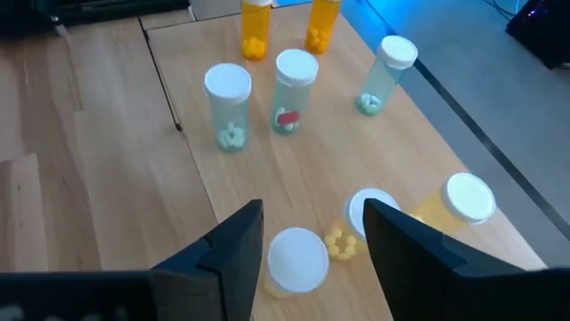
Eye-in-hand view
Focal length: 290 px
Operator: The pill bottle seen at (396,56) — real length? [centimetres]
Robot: 6.5 centimeters
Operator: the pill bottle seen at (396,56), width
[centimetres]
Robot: 2.3 centimeters
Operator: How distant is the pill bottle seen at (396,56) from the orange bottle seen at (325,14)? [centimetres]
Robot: 8.3 centimeters
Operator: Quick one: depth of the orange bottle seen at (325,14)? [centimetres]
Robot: 24.5 centimeters
